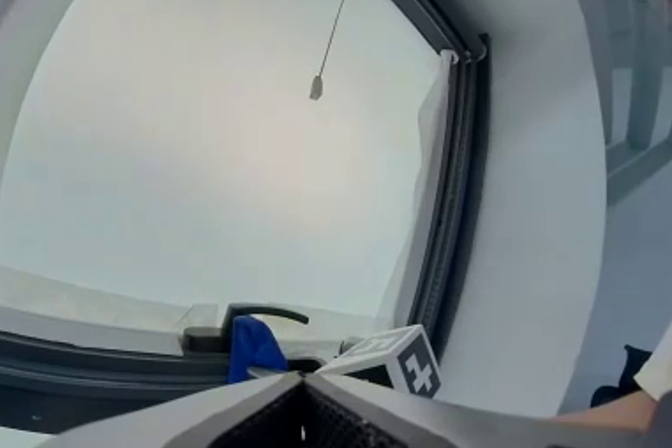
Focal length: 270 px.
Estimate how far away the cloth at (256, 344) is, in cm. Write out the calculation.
Real size ≈ 5.8 cm
Endpoints: (229, 350), (278, 340)
Apparent size = √((278 − 229)² + (350 − 340)²) = 50 px
Depth = focal length × real size / apparent size = 270 × 5.8 / 50 = 31.3 cm
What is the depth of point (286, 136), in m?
0.370
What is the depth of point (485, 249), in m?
0.491
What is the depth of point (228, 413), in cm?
7.6
